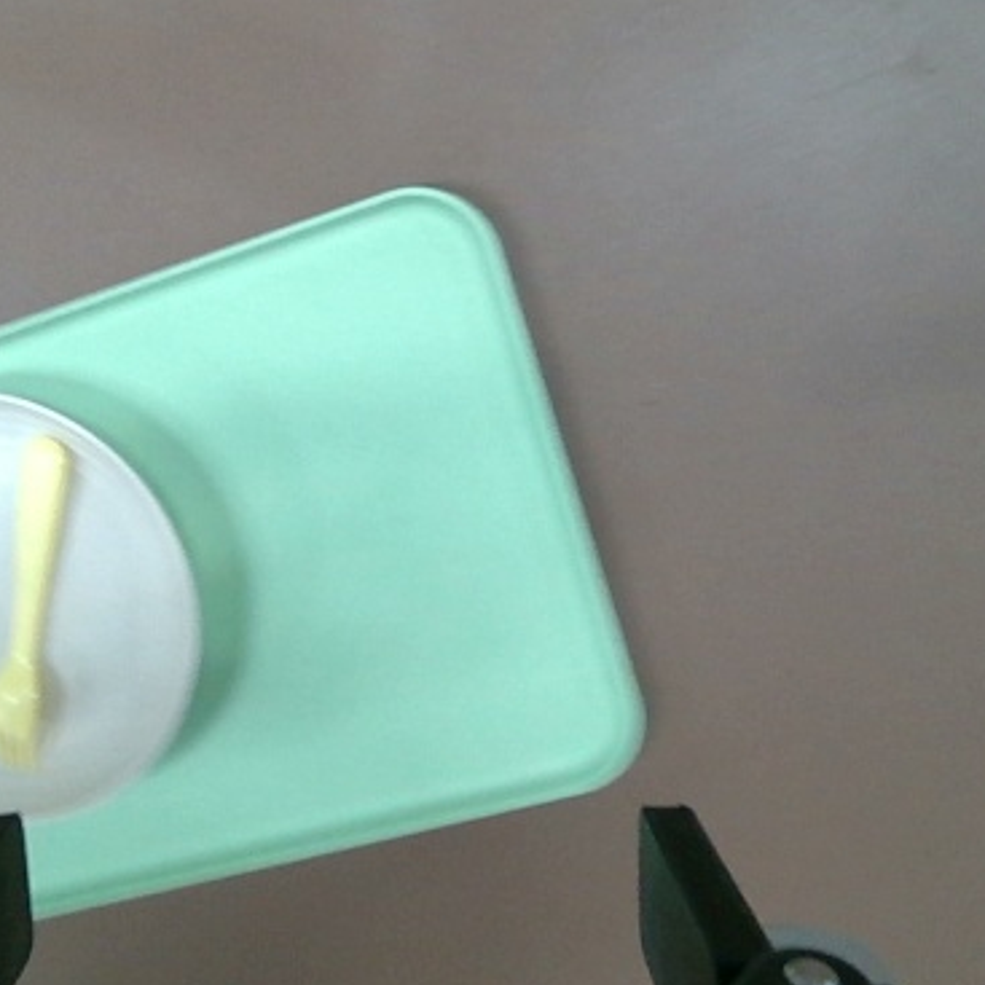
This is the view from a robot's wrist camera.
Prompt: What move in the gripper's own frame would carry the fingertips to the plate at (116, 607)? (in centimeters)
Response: left by 11.5 cm, then down by 4.7 cm, then forward by 29.8 cm

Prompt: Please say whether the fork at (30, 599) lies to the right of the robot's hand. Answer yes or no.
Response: no

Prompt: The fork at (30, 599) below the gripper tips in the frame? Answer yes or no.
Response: no

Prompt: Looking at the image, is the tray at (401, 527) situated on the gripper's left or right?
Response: right

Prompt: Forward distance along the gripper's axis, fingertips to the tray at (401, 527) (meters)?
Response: 0.283 m

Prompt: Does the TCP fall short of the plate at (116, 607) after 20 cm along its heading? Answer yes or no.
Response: yes

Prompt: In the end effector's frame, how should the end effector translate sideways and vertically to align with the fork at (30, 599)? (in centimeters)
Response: left by 15.4 cm, then down by 4.4 cm

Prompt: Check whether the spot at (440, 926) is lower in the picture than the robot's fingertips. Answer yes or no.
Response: yes

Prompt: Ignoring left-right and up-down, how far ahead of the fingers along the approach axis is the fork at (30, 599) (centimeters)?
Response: 30.2 cm

